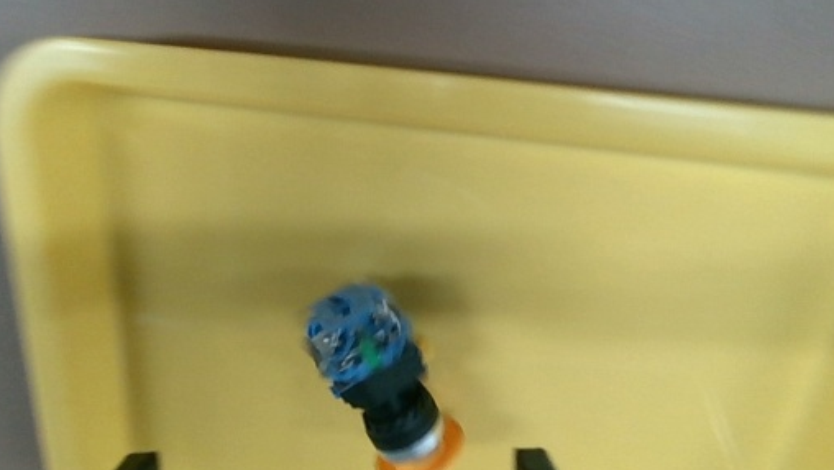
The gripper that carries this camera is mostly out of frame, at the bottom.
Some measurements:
lateral correction for the black-bodied yellow-orange button at (378, 387) (millimetres; positive means left)	-11
the black-bodied yellow-orange button at (378, 387) forward separation from the fingertips along the tool axis (millimetres)	59
fingertip line-up move for the yellow tray at (637, 263) (millimetres; count left and up as positive)	[-105, +40]
